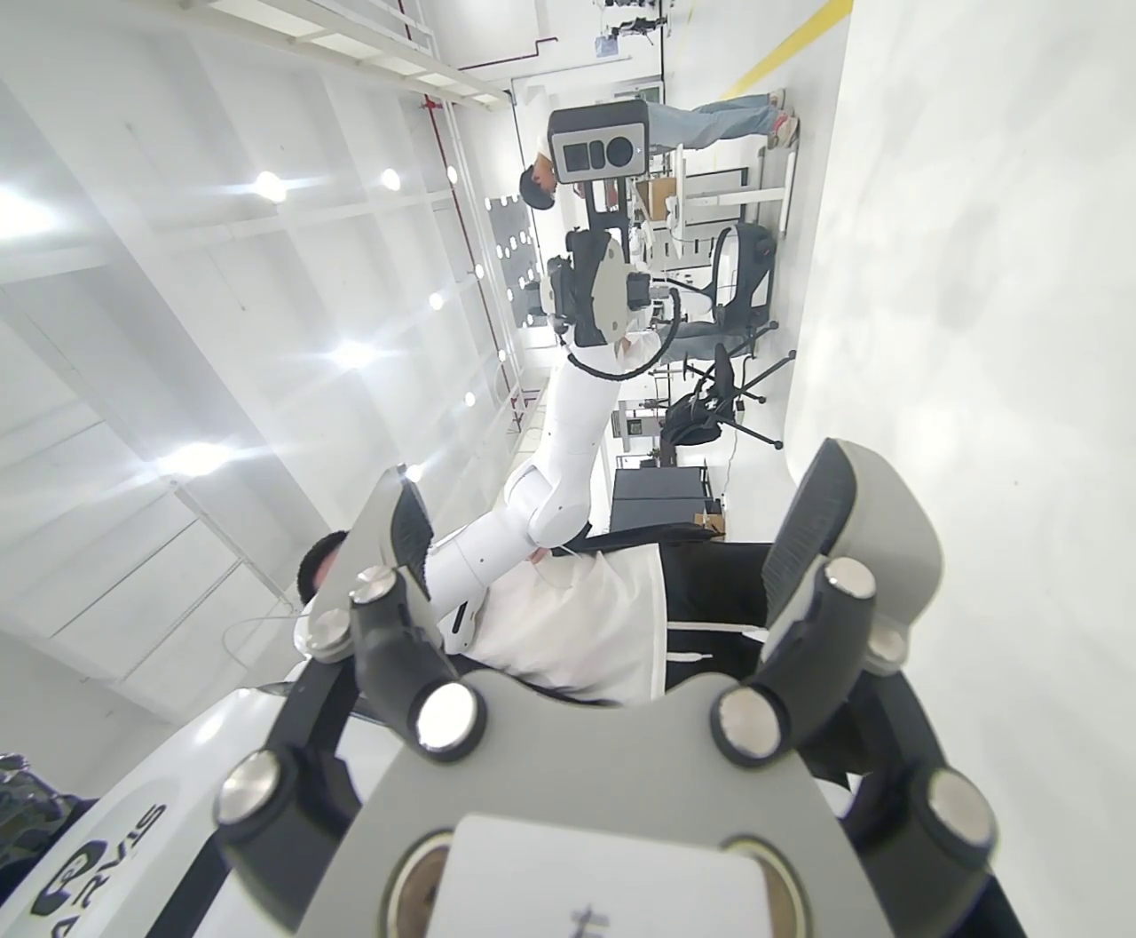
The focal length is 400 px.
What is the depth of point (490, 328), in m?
5.77
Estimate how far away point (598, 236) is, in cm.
21.4
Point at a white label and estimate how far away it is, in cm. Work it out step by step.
Location: (515, 878)
Opposite edges: (444, 876), (762, 876)
Apparent size = 762 − 444 = 318 px
Actual size ≈ 3.6 cm
Distance = focal length × actual size ÷ apparent size = 400 × 3.6 ÷ 318 = 4.5 cm
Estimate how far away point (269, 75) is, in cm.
335.2
